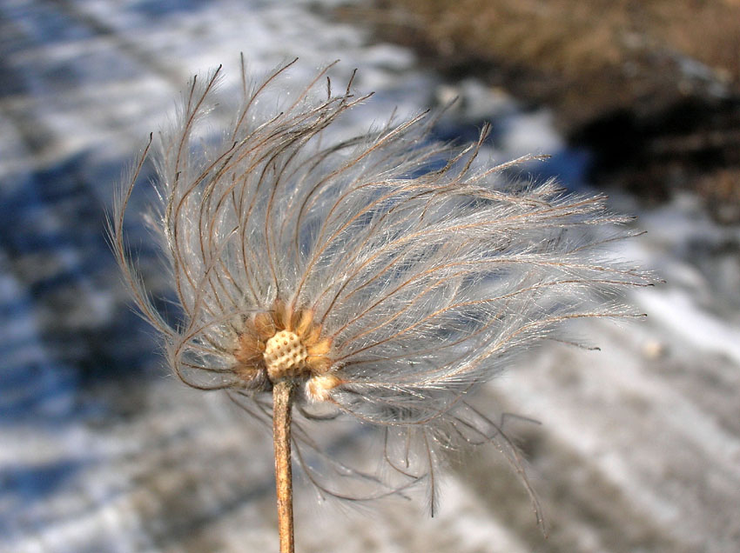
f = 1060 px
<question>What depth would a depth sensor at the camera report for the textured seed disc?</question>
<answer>9.4 centimeters</answer>
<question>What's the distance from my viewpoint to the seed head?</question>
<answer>10.0 centimeters</answer>
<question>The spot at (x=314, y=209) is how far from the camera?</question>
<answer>10.6 centimeters</answer>
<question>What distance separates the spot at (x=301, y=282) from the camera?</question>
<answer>9.9 centimeters</answer>
